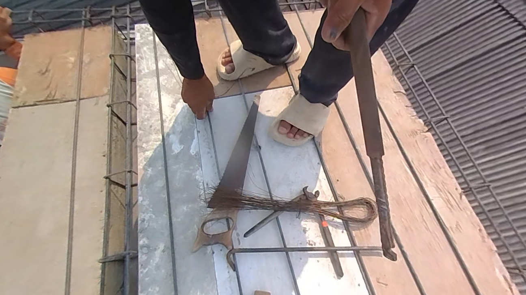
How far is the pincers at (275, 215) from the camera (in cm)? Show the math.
Endpoints: (244, 233), (343, 275)
True span ≈ 27.2 cm
Span in pixels = √((343 - 244)² + (275 - 233)²) = 108 px
Focal length ≈ 240 px
Distance from the camera = focal length × true span / span in pixels = 240 × 27.2 / 108 = 60.4 cm
